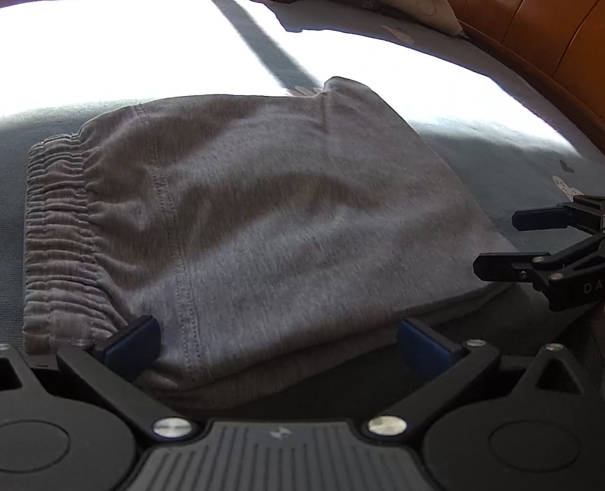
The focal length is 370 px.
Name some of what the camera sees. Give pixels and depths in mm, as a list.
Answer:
- elastic waistband (58, 242): 136 mm
- folded grey trousers (264, 222): 190 mm

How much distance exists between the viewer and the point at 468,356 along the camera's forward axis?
8.4 cm

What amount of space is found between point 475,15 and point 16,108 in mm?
1441

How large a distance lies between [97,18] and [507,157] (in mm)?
669

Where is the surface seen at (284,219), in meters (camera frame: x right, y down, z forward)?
(-0.010, -0.014, 0.196)

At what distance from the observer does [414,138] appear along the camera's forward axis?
0.33 metres

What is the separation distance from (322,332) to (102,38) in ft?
1.61

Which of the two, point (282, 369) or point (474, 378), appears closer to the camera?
point (474, 378)

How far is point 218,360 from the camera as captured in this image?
133mm

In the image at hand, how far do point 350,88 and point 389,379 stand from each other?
0.964ft

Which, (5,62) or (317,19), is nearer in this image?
(5,62)

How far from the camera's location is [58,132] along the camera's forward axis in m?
0.24

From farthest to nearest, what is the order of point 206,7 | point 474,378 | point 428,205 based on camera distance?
point 206,7 → point 428,205 → point 474,378

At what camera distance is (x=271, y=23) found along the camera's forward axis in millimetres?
568

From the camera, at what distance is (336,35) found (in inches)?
23.82

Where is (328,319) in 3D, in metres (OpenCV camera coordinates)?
(0.011, 0.032, 0.154)

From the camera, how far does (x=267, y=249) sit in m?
0.18

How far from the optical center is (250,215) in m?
0.19
